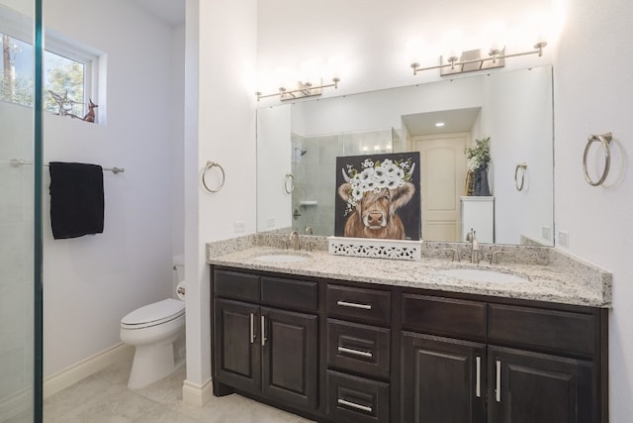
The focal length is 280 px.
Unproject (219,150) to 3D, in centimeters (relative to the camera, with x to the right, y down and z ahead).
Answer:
(-68, -43, 195)

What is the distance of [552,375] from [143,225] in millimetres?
2879

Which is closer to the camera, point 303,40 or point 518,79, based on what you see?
point 518,79

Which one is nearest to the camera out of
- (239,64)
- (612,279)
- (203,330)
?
(612,279)

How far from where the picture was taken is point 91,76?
7.25 feet

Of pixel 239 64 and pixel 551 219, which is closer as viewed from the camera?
pixel 551 219

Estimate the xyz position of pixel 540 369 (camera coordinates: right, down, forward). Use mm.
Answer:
(907, 637, 1134)

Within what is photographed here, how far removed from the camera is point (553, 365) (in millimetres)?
1116

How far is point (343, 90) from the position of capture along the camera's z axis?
2.12 m

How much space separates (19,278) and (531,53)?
2.69 metres

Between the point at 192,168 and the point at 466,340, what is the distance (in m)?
1.77

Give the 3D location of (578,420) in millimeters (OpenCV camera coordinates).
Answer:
(1020, 814, 1092)

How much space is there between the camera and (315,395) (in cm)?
154

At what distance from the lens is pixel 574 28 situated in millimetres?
1330

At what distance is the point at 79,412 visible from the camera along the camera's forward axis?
1673mm

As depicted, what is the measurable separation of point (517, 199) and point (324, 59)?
5.50 feet

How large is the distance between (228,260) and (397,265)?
105cm

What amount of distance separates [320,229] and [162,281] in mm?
1675

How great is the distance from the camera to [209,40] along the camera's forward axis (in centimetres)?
184

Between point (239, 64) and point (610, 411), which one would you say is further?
point (239, 64)

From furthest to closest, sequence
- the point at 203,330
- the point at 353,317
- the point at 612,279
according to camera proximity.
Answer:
the point at 203,330 > the point at 353,317 > the point at 612,279

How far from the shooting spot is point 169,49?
8.95 feet

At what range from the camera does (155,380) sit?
1978 mm
